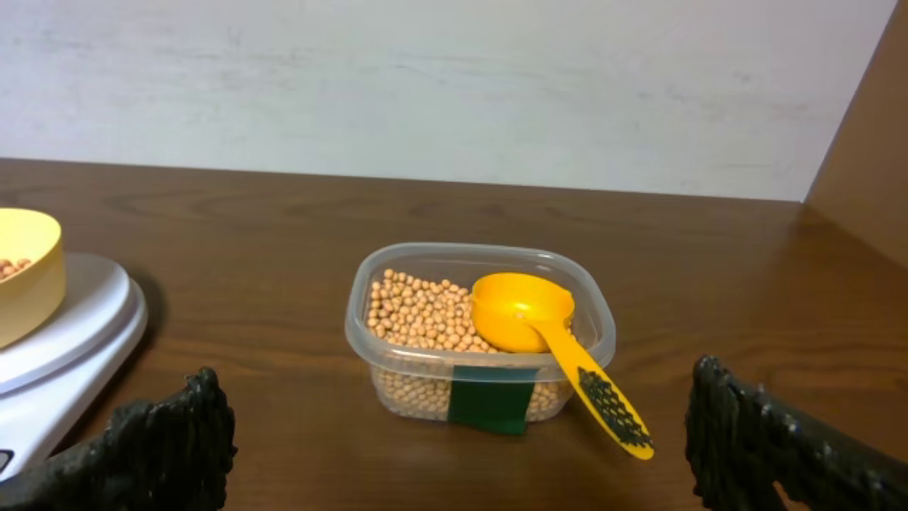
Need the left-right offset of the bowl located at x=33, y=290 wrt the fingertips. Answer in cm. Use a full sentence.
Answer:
In the left-right direction, the bowl located at x=33, y=290 is displaced from the claw by 24.0 cm to the left.
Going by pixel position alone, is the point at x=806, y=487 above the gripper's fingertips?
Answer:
No.
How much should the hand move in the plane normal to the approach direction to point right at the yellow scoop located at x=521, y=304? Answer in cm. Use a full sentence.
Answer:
To line the gripper up with the yellow scoop located at x=521, y=304 in its own frame, it should move 4.3 cm to the right and 7.6 cm down.
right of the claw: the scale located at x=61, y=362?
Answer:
No.
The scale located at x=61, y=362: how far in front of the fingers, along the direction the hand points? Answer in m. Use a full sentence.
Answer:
To be level with the scale located at x=61, y=362, the gripper must still advance 0.143 m.
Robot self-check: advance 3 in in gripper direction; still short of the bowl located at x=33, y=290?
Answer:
Yes.
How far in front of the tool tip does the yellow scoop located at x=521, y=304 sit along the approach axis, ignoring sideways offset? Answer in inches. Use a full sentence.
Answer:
In the pointing direction, the distance still to close between the jaws and the yellow scoop located at x=521, y=304 is 6.8 in.
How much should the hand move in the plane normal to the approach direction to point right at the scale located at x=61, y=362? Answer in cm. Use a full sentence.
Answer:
To center the scale located at x=61, y=362 on the tool axis, the gripper moves 22.8 cm to the left and 9.8 cm down.
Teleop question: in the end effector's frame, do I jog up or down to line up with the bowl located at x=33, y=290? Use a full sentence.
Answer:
To aim directly at the bowl located at x=33, y=290, the end effector must shift, in its own frame, down.
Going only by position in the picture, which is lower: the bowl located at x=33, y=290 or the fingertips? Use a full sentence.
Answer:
In the picture, the fingertips appear lower than the bowl located at x=33, y=290.
